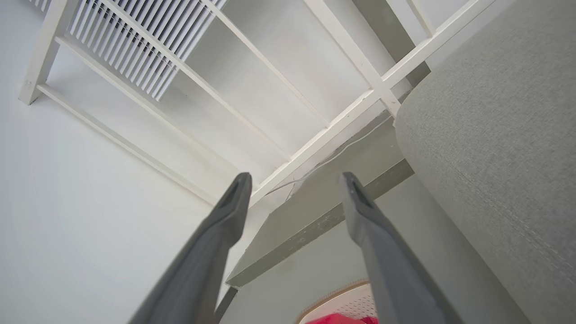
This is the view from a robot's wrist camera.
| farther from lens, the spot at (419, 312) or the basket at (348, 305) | basket at (348, 305) |
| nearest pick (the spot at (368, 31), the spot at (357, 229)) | spot at (357, 229) |
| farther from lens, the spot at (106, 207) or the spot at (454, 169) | spot at (106, 207) |
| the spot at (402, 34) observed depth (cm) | 79.9 |
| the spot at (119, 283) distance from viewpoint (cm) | 82.0 |
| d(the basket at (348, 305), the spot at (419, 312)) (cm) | 52.4 |
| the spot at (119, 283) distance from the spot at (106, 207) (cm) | 29.7 |
